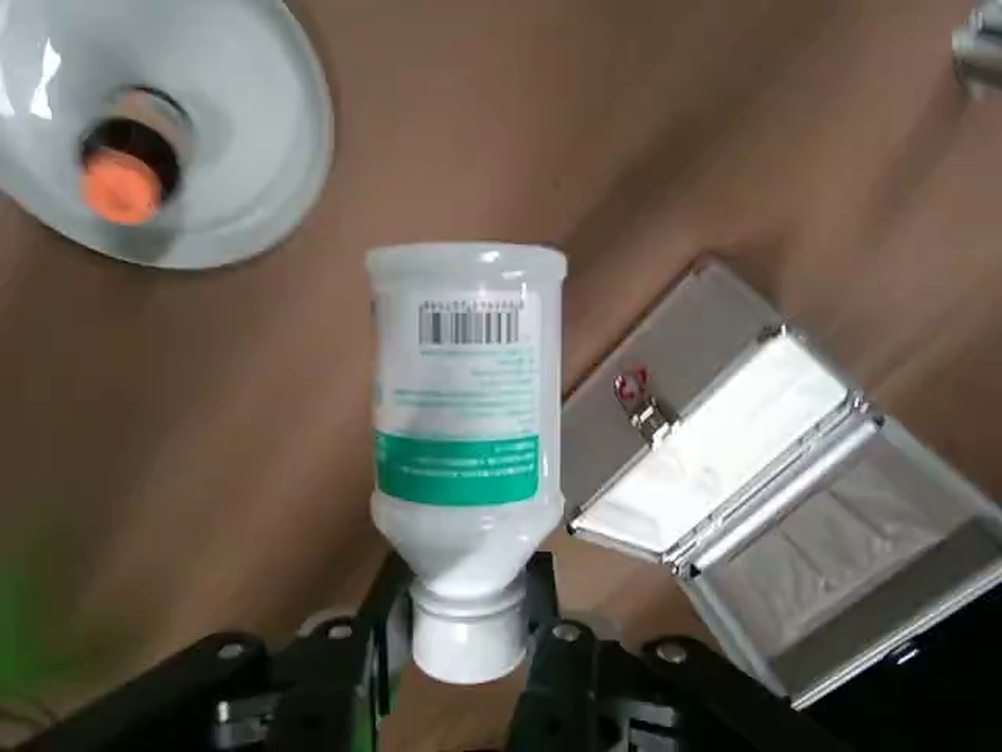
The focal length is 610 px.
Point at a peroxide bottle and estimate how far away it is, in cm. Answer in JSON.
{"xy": [467, 422], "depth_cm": 12.5}
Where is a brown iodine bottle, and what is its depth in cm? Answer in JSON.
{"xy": [126, 174], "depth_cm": 27.1}
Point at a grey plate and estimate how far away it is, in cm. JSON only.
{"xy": [237, 126], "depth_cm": 35.8}
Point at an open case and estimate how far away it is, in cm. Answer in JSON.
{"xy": [752, 502], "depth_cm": 58.3}
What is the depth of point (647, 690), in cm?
10.0
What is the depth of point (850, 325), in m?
0.657
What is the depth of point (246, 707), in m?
0.097
